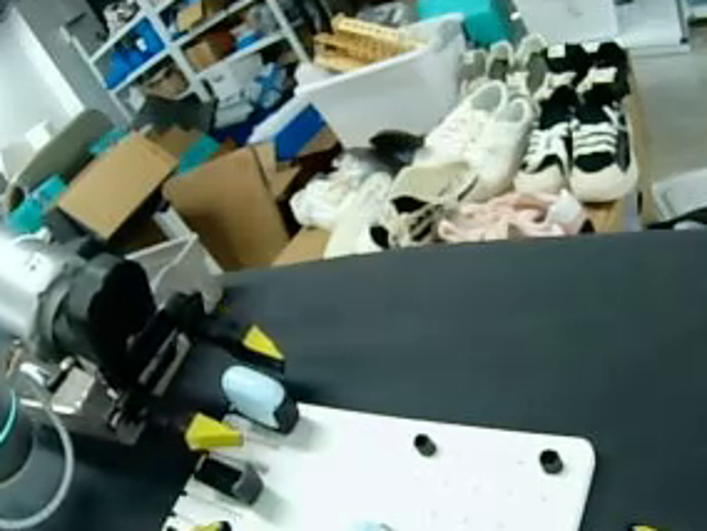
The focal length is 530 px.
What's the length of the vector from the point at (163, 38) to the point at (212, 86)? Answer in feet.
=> ~2.1 ft.
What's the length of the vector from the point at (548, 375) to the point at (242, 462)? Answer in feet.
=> ~0.8 ft.
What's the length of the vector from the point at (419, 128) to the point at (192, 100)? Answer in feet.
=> ~10.9 ft.
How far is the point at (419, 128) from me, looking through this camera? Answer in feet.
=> ~4.2 ft.
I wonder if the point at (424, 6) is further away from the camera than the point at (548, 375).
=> Yes.
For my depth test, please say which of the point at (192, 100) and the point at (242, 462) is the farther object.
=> The point at (192, 100).
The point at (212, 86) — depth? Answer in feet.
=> ~12.5 ft.
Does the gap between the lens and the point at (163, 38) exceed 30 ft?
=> No.
